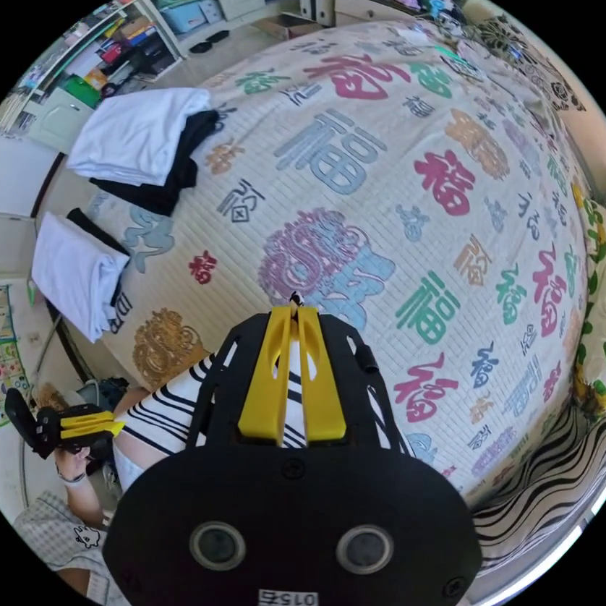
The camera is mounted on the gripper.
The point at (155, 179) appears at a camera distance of eight inches.
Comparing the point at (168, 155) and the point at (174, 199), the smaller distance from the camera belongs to the point at (168, 155).
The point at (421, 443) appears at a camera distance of ten inches.
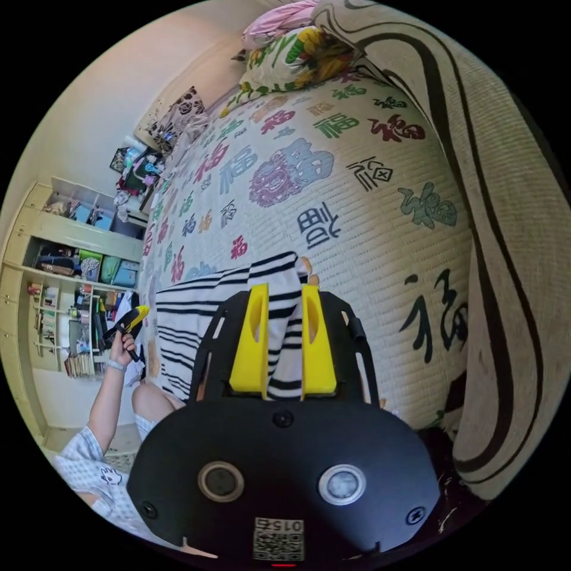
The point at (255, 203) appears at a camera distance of eleven inches.
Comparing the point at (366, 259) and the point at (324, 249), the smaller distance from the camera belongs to the point at (366, 259).
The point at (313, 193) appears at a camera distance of nine inches.
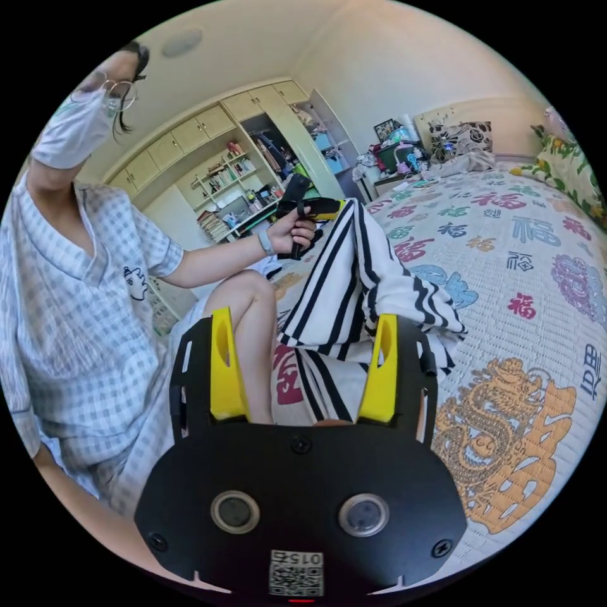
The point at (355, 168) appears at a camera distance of sixty inches.
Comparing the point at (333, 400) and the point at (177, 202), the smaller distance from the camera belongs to the point at (333, 400).
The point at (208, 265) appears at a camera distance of fourteen inches.
